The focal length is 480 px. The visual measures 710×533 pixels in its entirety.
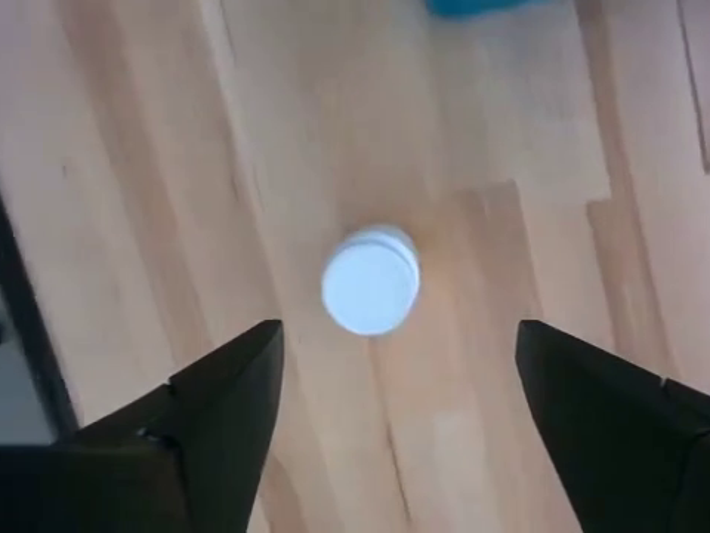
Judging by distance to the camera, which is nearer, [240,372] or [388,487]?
[240,372]

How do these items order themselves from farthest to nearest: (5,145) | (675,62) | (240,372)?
1. (5,145)
2. (675,62)
3. (240,372)

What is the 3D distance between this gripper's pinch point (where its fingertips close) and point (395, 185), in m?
0.152

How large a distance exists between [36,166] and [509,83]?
259 millimetres

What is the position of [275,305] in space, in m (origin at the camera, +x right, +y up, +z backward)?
(-0.043, -0.021, -0.267)

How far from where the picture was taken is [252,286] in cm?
26.7

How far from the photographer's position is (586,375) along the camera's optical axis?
78 millimetres

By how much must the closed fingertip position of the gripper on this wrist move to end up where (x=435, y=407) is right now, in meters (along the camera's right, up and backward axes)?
(0.031, -0.059, -0.155)

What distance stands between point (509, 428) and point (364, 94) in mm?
193

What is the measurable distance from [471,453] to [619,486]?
0.680 feet

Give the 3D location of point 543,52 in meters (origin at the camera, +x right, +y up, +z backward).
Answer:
(0.091, 0.103, -0.230)

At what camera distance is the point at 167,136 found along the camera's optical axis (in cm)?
26.0

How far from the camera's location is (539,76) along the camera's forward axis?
0.231 metres

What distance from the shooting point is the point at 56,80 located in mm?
263

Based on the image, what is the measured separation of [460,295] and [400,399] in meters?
0.067

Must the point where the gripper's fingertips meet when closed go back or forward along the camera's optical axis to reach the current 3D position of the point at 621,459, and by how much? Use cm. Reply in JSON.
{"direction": "back", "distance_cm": 3.8}

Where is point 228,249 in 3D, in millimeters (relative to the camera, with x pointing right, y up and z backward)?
(-69, 9, -265)

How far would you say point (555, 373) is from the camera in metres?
0.089

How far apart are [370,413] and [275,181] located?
137mm

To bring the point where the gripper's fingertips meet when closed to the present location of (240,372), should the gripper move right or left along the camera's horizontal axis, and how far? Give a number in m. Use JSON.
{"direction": "left", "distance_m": 0.032}

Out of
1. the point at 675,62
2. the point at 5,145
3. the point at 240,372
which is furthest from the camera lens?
the point at 5,145

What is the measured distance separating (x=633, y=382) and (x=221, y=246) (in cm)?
22.6

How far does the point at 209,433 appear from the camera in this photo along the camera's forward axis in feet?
0.223

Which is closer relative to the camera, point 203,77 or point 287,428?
point 203,77

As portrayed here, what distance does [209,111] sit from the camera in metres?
0.255

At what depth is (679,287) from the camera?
0.238m
